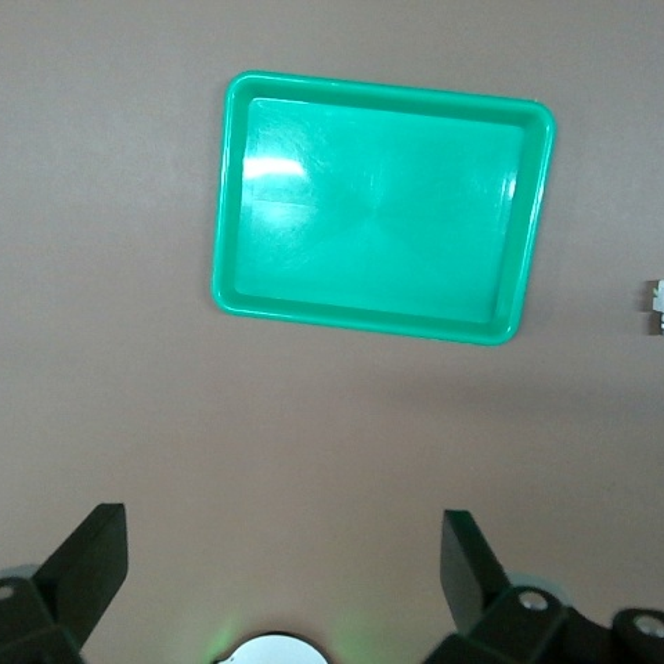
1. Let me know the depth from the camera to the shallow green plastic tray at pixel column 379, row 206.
About 58.2 centimeters
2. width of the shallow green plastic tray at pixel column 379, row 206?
About 33.3 centimeters
